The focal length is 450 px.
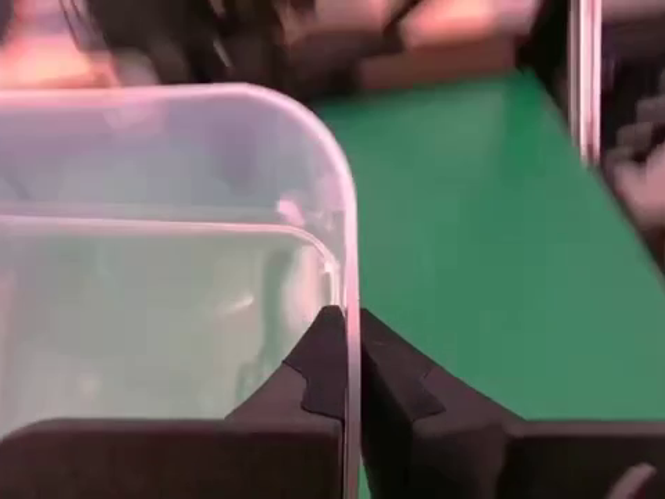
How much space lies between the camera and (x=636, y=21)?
47.8cm

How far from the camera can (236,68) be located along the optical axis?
0.436m

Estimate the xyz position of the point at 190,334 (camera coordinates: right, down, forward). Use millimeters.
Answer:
(-51, 30, 157)

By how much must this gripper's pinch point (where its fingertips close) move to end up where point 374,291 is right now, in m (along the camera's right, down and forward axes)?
(0.029, 0.013, 0.242)

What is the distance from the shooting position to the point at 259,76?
1.460 feet

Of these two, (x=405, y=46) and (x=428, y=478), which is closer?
(x=428, y=478)

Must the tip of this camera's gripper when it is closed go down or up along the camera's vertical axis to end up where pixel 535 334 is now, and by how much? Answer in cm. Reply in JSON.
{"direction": "down", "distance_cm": 4.2}

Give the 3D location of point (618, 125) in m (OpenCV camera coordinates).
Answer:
(0.312, -0.136, 0.507)

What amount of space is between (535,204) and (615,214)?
2.52 inches

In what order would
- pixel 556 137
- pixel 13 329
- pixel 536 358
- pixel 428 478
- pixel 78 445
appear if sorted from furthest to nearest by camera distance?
pixel 556 137 > pixel 536 358 > pixel 13 329 > pixel 428 478 > pixel 78 445

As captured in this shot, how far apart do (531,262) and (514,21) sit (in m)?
0.288

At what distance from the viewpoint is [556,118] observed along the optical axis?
1.458ft

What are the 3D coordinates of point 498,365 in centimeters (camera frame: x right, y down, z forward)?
(11.6, 8.2, 32.2)

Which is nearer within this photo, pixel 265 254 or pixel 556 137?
pixel 265 254

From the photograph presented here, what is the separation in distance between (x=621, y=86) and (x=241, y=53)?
0.401m

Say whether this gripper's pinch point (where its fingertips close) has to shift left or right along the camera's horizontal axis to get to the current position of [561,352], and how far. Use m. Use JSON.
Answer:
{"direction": "right", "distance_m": 0.159}

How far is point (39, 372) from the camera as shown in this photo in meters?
0.153

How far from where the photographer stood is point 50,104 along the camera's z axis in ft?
0.507

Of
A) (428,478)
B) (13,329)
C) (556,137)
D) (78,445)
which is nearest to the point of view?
(78,445)

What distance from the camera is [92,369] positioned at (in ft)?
0.504

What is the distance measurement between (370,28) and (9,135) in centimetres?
39.8

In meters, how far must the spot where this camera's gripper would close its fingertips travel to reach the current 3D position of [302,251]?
0.060

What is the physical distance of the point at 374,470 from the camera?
0.079m

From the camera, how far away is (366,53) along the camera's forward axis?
0.468 meters

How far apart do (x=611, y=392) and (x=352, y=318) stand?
0.294m

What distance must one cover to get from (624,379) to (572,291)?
0.068 metres

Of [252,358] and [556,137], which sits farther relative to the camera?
[556,137]
